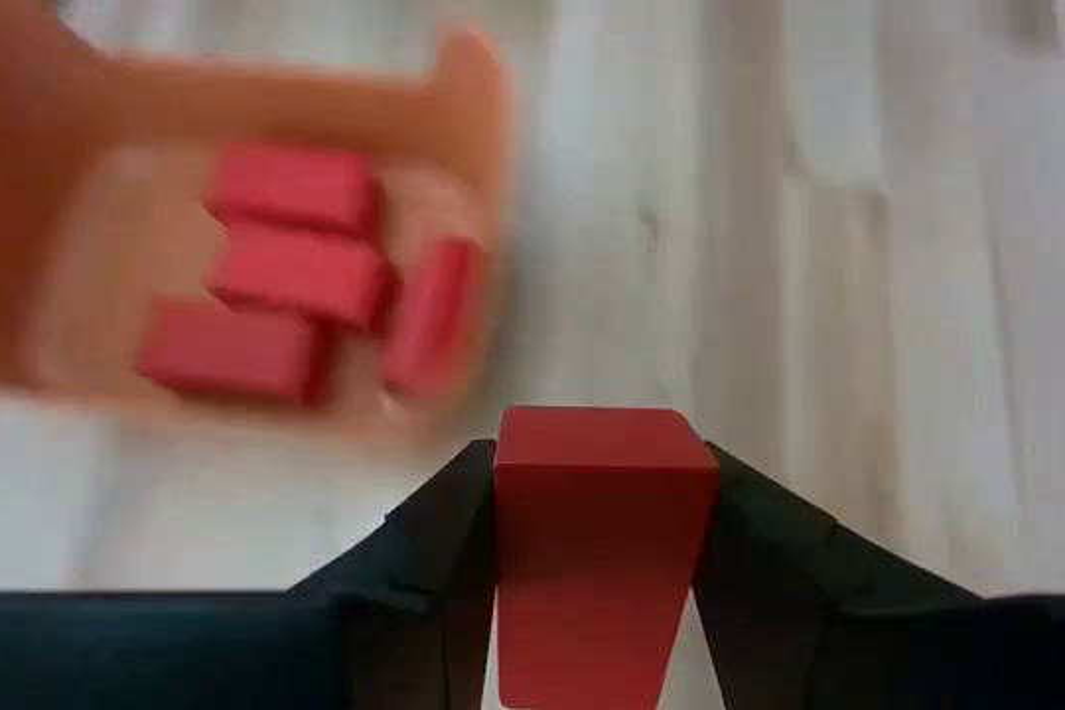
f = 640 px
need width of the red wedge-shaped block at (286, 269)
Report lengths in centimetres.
Approximately 3.0 centimetres.
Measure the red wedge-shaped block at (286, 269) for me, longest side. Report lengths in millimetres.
Approximately 60 millimetres.
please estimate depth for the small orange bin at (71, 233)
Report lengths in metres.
Approximately 0.263 metres.
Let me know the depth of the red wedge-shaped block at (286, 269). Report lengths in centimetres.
Approximately 22.9 centimetres.
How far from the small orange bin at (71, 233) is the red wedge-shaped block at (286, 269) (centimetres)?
Approximately 11.1 centimetres.
